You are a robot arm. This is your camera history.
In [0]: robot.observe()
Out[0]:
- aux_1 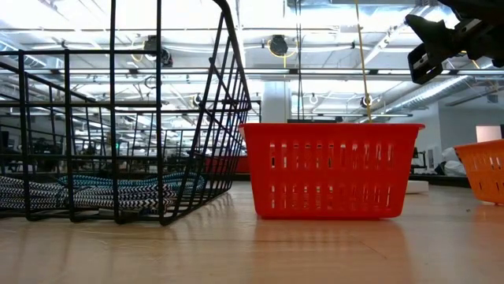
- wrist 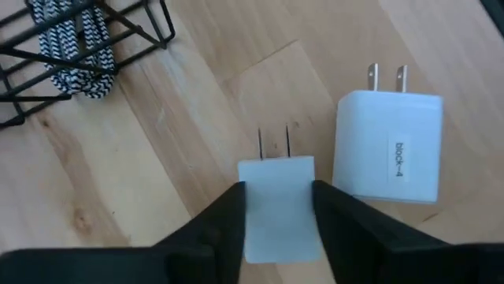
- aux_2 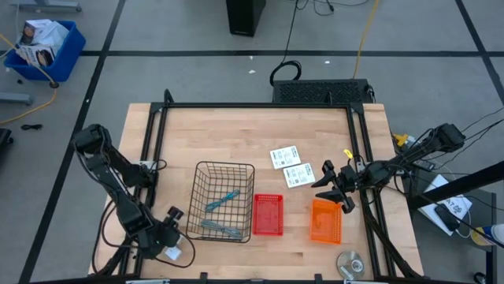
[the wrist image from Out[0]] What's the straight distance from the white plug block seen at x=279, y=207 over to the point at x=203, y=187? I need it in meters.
0.044 metres
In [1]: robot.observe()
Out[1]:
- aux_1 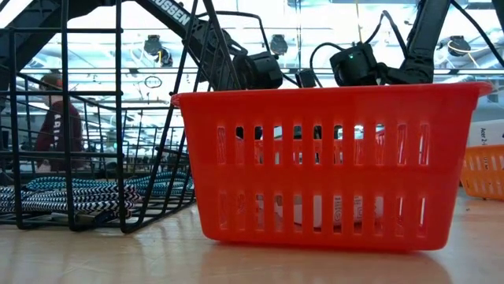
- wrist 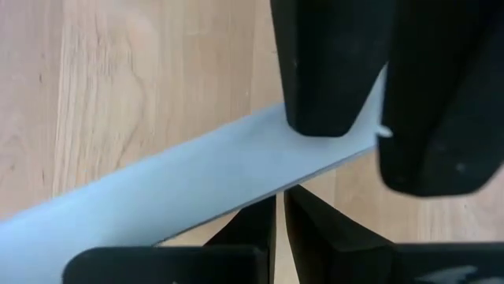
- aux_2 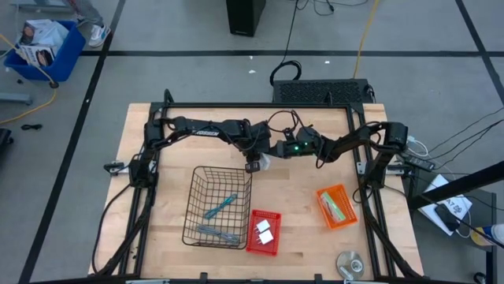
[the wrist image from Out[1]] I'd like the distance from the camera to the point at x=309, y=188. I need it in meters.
0.125 metres
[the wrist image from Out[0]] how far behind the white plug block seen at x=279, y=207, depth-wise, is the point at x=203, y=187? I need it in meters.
0.026 metres
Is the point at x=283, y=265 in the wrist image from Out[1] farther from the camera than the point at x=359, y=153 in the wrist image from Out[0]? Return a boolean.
true
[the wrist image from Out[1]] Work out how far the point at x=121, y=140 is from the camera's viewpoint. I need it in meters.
0.121 metres
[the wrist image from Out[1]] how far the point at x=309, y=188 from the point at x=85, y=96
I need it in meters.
0.116 metres
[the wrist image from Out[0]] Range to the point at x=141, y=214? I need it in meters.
0.130 metres
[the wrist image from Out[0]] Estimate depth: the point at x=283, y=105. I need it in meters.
0.129 metres
